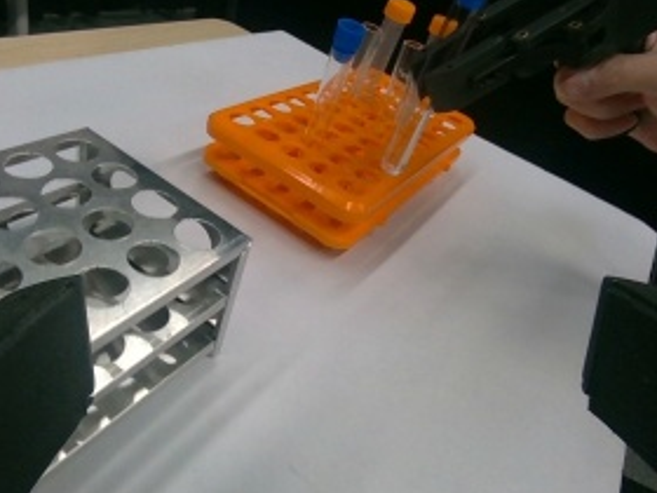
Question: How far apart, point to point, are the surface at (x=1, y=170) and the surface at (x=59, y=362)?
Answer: 15.4 cm.

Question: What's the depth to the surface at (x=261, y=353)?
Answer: 25.8 cm.

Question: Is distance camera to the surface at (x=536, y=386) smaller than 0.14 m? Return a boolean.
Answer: False

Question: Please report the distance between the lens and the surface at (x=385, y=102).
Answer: 44.9 cm.

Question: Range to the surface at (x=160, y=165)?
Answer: 35.5 cm.

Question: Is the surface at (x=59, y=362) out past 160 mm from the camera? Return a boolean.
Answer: False

